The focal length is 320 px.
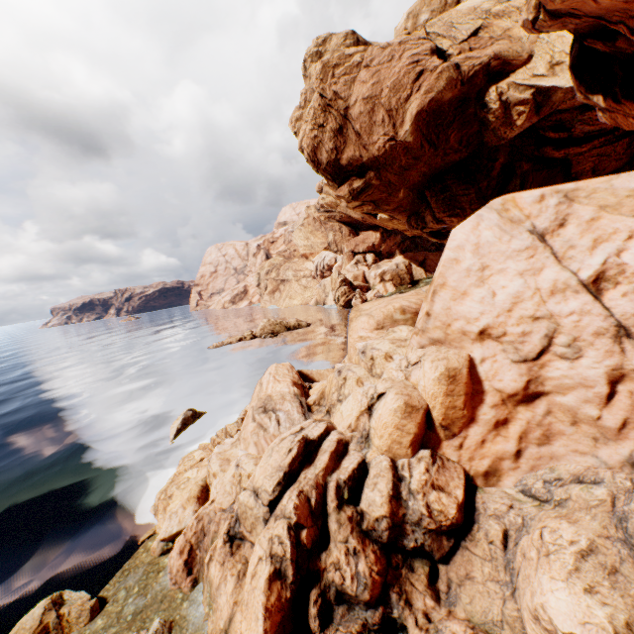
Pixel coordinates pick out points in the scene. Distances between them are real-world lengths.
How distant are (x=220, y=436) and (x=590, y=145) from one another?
42.2m

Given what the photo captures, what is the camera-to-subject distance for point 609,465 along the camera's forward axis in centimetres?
782

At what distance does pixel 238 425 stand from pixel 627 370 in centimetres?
1274

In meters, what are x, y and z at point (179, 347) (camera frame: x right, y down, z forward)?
(-23.83, 5.25, 55.06)

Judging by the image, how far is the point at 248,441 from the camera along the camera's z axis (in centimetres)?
1103

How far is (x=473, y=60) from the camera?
1129 inches

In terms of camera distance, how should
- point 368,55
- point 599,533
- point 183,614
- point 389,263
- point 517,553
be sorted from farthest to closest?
point 389,263 → point 368,55 → point 183,614 → point 517,553 → point 599,533

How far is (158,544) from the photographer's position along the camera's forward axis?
38.4ft

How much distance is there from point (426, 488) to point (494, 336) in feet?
14.4

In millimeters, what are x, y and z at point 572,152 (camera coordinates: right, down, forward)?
(25901, -16748, 32188)

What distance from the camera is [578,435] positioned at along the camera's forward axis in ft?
26.5

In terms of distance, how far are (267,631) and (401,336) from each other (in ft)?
28.3

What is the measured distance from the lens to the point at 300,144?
40.0m

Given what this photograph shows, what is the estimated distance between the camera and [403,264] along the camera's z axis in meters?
69.1

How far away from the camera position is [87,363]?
5409 centimetres

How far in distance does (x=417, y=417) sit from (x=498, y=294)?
156 inches

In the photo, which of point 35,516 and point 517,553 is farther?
point 35,516

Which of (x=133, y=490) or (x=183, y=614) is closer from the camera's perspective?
(x=183, y=614)

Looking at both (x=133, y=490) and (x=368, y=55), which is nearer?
(x=133, y=490)

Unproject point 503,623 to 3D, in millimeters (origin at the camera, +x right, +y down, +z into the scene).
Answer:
(3762, 6177, 6387)

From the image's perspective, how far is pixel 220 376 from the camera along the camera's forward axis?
34000 mm

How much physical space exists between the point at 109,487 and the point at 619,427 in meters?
21.8

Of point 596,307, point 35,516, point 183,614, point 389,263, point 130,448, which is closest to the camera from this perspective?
point 596,307
